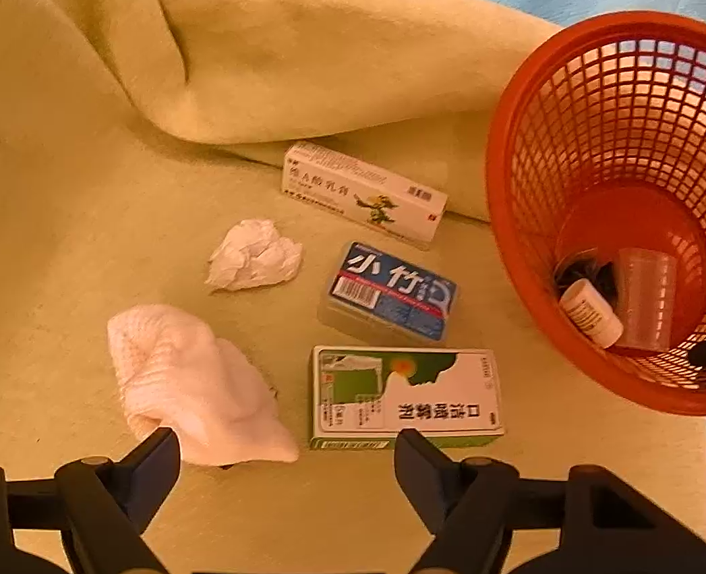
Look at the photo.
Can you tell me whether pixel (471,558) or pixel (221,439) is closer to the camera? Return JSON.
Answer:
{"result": "pixel (471,558)"}
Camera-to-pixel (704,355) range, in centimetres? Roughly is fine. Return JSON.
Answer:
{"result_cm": 23}
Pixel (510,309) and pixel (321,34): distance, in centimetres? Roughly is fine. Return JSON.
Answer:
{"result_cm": 24}
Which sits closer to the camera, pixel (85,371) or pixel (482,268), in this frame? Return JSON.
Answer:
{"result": "pixel (85,371)"}
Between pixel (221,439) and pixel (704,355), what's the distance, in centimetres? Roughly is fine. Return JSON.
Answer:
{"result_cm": 27}
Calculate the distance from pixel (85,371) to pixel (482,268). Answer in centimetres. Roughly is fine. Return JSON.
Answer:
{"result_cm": 29}
